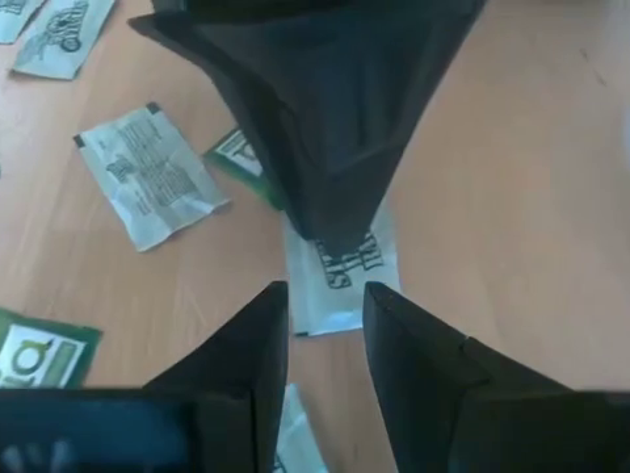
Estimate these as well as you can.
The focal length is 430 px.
Q: What's the left-right and up-down distance between where the gripper is pointing and the white packet near 154,179?
A: Left 6.0 cm, up 2.1 cm
Q: Current distance from fingertips to the green packet near 25,352?
A: About 9.0 cm
Q: What's the along-axis gap between the gripper tips and the white packet near 154,179?
A: About 5.4 cm
